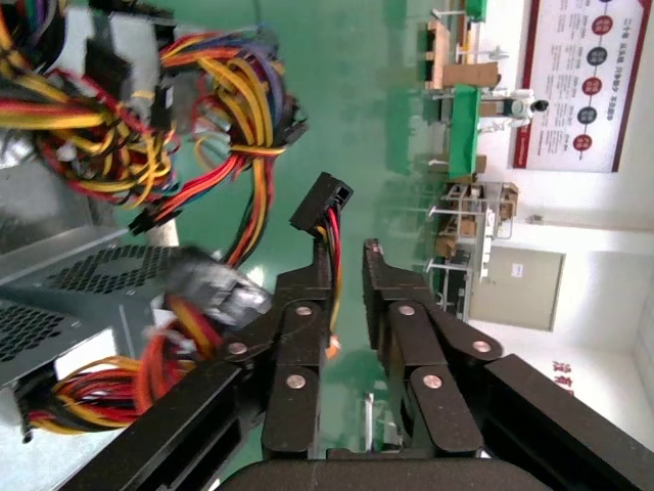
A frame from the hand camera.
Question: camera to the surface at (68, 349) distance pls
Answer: That's 21 cm.

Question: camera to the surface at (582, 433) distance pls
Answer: That's 8 cm.

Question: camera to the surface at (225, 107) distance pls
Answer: That's 26 cm.

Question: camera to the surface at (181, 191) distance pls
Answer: That's 24 cm.

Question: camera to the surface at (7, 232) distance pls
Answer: That's 30 cm.

